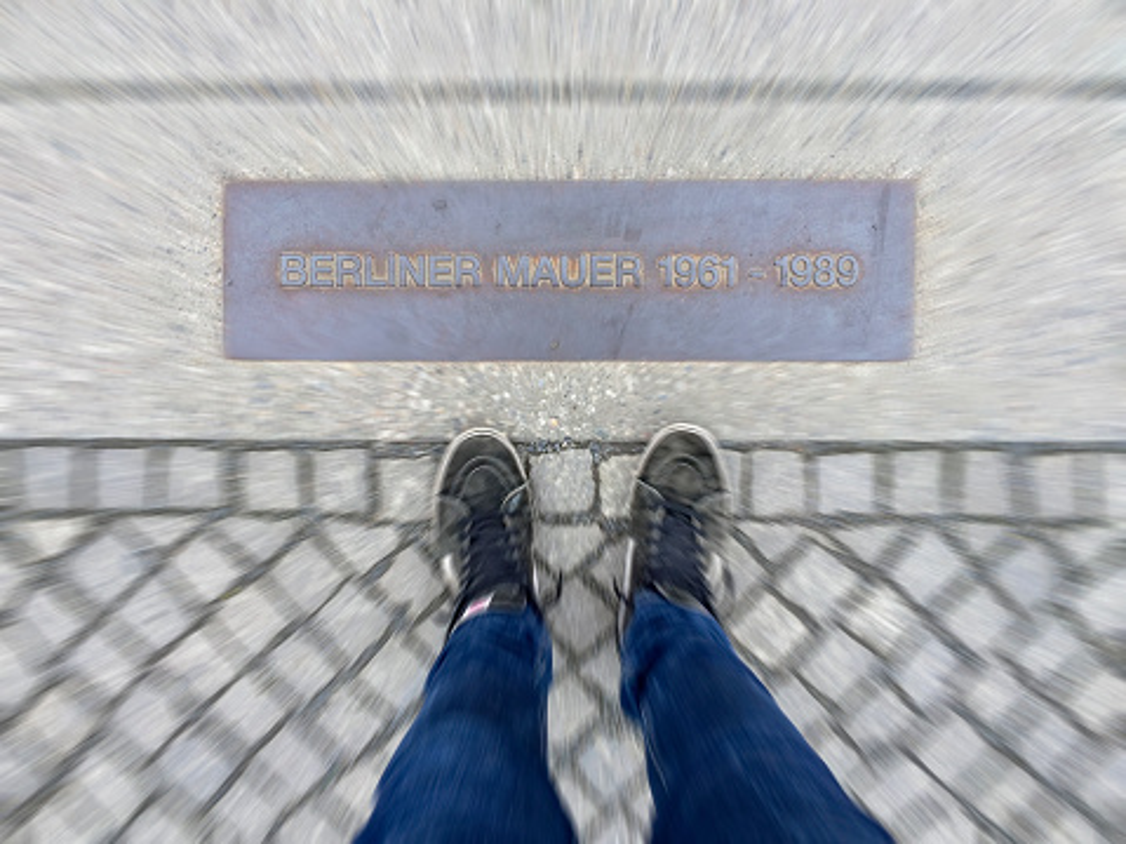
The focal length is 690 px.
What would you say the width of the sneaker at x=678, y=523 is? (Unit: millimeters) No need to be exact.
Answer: 118
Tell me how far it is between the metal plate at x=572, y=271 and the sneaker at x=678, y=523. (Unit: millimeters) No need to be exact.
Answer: 330
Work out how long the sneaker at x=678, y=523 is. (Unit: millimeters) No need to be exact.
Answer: 278
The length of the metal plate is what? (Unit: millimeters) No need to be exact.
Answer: 833
